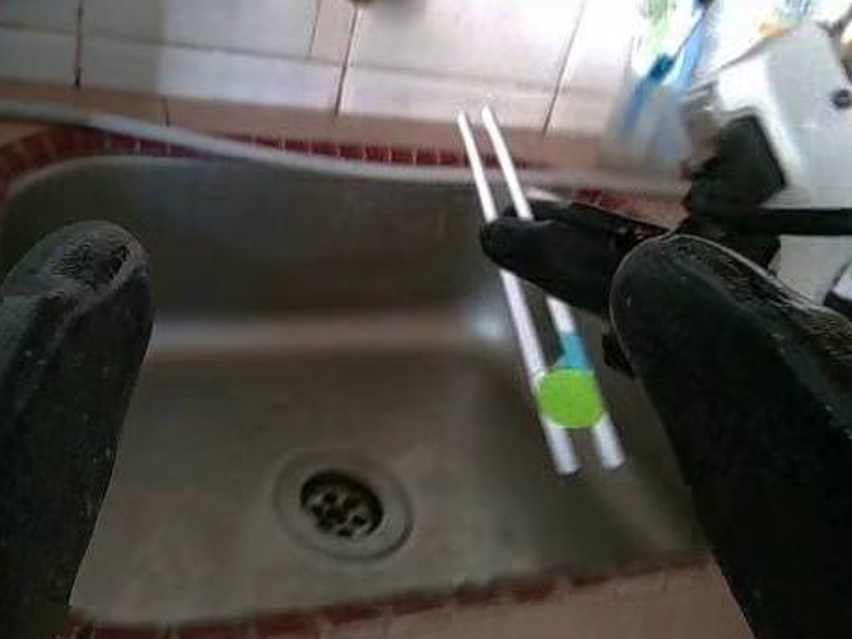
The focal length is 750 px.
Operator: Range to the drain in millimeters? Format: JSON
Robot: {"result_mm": 450}
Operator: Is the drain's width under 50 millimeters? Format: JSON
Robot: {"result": false}
